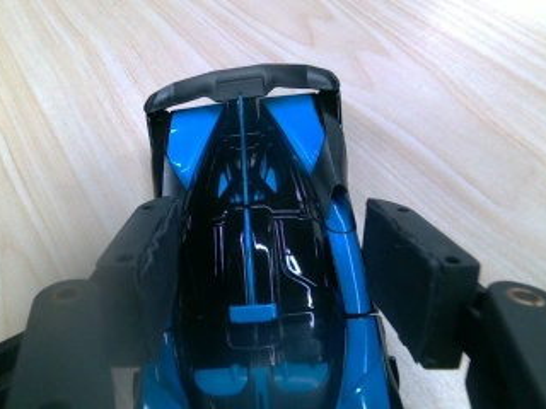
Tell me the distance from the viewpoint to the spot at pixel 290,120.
approx. 11.0 cm
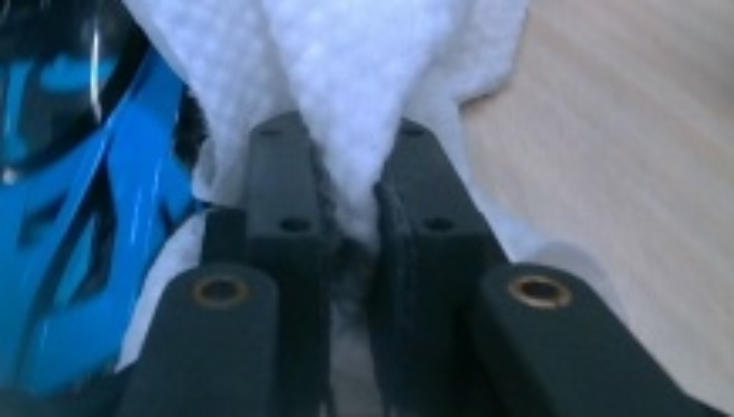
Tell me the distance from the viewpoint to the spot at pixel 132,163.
approx. 9.8 cm
